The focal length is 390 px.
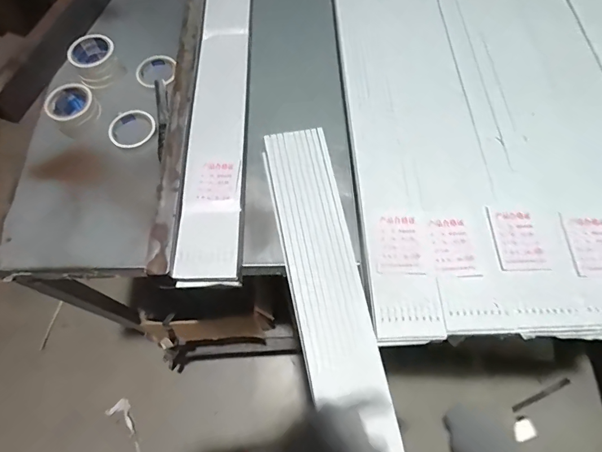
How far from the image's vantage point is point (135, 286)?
3.867 ft

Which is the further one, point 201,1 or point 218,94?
point 201,1

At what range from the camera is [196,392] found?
4.483 feet

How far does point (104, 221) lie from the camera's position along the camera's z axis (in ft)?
2.241

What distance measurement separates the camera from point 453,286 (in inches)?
24.08

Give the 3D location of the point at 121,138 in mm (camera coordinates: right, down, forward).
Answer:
(-363, -177, 761)

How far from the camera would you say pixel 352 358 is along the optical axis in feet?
1.869

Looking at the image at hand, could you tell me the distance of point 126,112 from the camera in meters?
0.768

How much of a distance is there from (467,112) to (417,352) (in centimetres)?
94.2

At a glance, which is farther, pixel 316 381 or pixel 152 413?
pixel 152 413

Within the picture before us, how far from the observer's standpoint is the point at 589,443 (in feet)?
4.639

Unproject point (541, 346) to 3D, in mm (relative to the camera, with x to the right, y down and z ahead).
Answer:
(747, 372, 1312)

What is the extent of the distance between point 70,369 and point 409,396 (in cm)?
116.5

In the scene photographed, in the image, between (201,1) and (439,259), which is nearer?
(439,259)

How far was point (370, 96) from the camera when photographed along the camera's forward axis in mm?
749

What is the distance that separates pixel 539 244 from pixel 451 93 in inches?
12.20

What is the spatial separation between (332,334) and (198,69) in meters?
0.555

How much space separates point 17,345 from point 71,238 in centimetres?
97.1

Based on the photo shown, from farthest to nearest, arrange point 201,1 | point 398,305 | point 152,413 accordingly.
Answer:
1. point 152,413
2. point 201,1
3. point 398,305

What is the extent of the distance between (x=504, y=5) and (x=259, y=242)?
717mm

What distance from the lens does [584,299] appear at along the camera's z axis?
2.000ft

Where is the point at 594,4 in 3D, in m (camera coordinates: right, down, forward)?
(0.594, -0.451, 0.811)

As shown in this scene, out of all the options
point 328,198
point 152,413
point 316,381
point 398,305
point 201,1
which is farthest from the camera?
point 152,413
